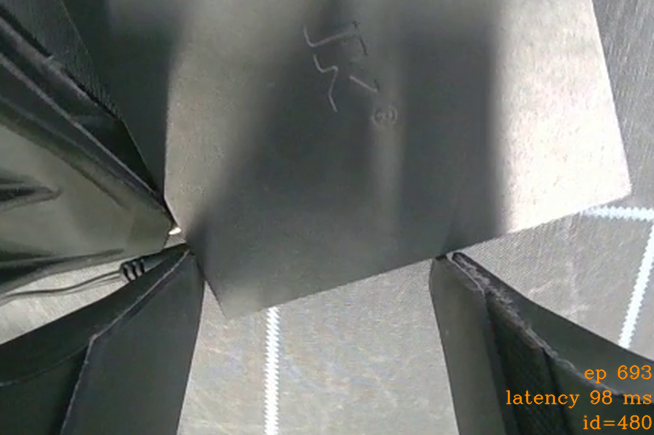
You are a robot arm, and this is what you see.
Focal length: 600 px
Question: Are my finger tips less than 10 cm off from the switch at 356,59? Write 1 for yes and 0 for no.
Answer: 1

